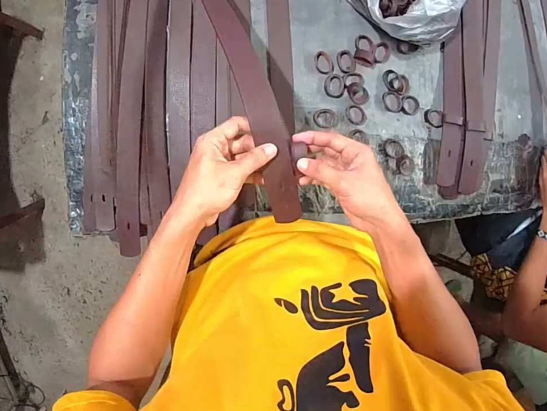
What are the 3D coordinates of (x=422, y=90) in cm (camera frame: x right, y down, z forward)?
(24.7, -18.2, 51.7)

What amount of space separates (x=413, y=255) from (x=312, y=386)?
0.184 meters

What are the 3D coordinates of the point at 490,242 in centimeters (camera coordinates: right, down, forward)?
(49.1, 9.6, 68.5)

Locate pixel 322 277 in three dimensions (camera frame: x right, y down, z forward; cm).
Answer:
(5.1, 7.6, 36.0)

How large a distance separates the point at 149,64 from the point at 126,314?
344 mm

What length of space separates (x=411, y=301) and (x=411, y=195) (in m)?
0.243

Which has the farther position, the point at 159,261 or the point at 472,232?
the point at 472,232

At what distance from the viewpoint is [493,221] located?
67.6 centimetres

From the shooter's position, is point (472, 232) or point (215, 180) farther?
point (472, 232)

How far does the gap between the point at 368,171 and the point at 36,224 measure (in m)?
1.421

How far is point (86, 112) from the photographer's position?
482 mm

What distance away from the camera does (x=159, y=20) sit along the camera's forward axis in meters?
0.447

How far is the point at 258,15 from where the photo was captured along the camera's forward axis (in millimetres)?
476

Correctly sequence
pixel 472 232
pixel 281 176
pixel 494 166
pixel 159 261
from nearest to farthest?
pixel 159 261
pixel 281 176
pixel 494 166
pixel 472 232

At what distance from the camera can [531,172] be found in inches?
21.84

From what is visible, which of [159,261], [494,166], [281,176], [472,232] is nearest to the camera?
[159,261]

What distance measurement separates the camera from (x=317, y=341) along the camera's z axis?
27.0 cm

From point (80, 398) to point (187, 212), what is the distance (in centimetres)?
21.0

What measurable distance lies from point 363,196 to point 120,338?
28.5 centimetres

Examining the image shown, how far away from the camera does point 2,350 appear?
4.127 ft

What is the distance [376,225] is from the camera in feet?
1.153

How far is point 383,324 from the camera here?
276mm
